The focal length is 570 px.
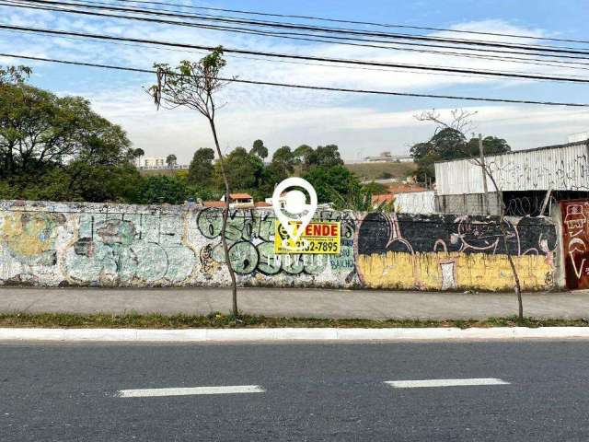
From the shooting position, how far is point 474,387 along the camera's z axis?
561cm

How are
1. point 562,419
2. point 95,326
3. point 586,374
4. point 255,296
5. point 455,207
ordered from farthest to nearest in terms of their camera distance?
1. point 455,207
2. point 255,296
3. point 95,326
4. point 586,374
5. point 562,419

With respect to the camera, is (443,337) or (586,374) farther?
(443,337)

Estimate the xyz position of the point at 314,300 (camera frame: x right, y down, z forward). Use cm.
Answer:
(36, 146, 1039)

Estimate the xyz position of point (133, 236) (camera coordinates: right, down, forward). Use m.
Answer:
(-3.12, 0.30, 11.01)

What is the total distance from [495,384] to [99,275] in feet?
25.5

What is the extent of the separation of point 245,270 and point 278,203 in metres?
1.51

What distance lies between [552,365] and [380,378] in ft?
7.77

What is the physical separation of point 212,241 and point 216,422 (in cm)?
710

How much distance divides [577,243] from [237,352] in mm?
9490

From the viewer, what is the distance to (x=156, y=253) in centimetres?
1110

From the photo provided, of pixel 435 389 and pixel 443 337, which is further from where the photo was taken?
pixel 443 337

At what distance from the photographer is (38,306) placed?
891 centimetres

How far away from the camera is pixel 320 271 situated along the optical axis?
466 inches

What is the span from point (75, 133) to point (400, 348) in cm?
2116

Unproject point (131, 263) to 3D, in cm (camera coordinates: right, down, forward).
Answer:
(-317, 83, 1098)

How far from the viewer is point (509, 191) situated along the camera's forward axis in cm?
1838

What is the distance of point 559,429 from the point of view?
14.6 feet

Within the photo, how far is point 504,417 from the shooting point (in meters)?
4.71

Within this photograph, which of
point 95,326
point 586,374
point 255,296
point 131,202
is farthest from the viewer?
point 131,202

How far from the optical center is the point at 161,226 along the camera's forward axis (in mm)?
11125

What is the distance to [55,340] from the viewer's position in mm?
7379

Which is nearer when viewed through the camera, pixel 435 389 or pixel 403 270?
pixel 435 389
